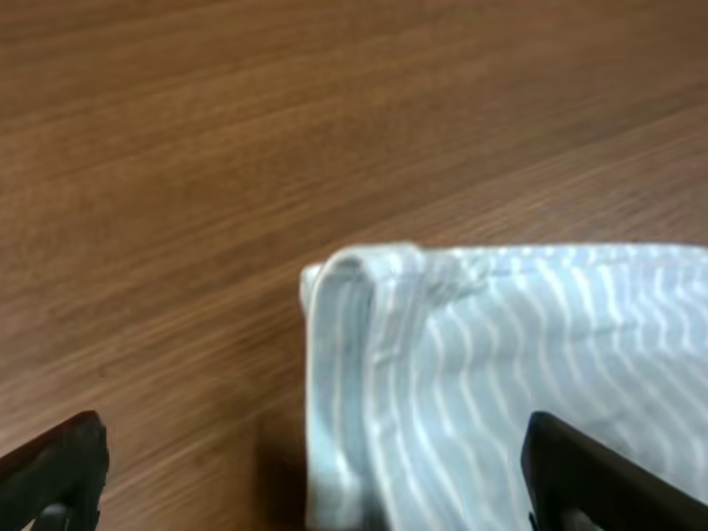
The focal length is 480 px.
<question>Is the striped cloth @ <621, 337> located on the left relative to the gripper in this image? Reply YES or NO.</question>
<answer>NO.</answer>
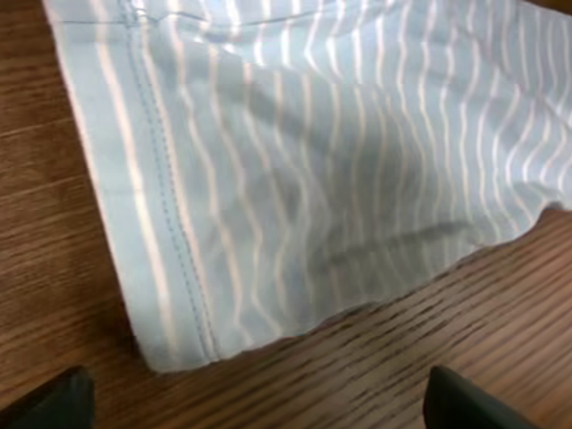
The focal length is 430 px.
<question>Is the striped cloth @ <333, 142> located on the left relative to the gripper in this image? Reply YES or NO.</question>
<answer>NO.</answer>
